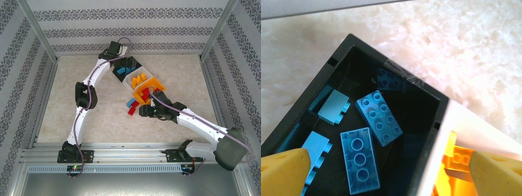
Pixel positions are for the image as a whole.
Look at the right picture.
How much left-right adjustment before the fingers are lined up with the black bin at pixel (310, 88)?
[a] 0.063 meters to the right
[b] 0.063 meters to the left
[b]
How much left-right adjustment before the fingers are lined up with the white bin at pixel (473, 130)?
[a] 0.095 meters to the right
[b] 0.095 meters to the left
[a]
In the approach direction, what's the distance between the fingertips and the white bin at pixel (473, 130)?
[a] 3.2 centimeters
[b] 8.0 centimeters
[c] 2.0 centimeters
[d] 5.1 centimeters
[b]
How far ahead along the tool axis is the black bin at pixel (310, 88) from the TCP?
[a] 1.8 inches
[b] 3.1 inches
[a]
